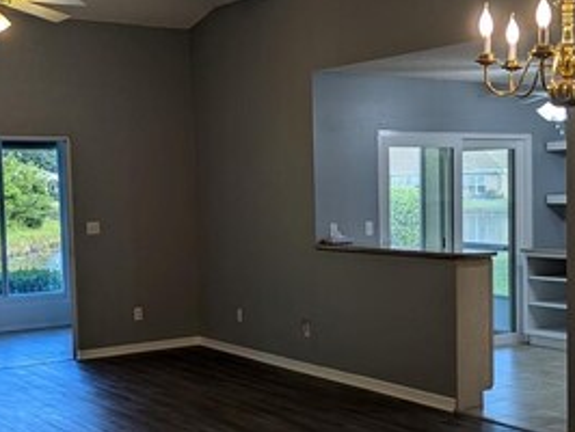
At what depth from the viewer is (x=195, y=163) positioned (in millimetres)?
8961

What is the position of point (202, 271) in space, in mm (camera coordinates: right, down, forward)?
(-835, 557, 8942)

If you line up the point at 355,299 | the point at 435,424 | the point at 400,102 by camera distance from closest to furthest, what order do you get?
the point at 435,424 → the point at 355,299 → the point at 400,102

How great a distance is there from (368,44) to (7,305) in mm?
6052

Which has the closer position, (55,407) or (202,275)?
(55,407)

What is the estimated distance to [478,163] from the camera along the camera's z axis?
28.8 feet

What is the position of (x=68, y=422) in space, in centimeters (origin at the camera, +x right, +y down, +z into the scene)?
(-147, 140, 612)

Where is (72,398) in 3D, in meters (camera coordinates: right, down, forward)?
(-1.61, 1.39, 6.84)

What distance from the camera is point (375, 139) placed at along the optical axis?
7.78 metres

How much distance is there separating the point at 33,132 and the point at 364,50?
330cm

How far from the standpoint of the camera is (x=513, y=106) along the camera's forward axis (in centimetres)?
881

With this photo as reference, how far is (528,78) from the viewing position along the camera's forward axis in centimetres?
775

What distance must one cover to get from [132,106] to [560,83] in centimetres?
634

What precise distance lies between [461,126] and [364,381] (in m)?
3.03

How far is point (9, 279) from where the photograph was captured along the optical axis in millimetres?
10688

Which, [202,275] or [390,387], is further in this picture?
[202,275]

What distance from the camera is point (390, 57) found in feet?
20.8

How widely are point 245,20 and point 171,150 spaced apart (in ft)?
5.30

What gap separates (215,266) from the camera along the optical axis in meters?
8.69

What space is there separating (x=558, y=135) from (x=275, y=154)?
318cm

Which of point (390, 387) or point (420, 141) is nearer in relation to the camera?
point (390, 387)

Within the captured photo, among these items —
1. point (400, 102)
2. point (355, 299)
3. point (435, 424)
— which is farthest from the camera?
point (400, 102)

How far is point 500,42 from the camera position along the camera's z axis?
559cm
